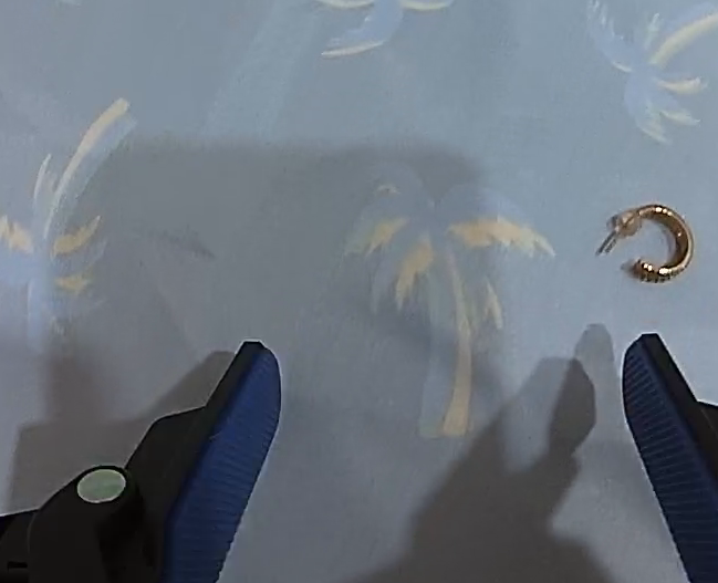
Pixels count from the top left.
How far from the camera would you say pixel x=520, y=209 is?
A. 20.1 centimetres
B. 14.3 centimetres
B. 14.3 centimetres
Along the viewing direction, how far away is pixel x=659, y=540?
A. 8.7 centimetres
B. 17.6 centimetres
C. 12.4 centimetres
C. 12.4 centimetres
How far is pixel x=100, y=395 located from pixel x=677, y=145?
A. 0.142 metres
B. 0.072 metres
A. 0.142 metres
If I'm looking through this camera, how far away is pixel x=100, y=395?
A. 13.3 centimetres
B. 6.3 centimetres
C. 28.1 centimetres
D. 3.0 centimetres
A. 13.3 centimetres
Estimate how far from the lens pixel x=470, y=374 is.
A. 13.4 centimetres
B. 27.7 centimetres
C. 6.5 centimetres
A. 13.4 centimetres
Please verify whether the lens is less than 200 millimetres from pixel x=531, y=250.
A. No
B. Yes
B. Yes
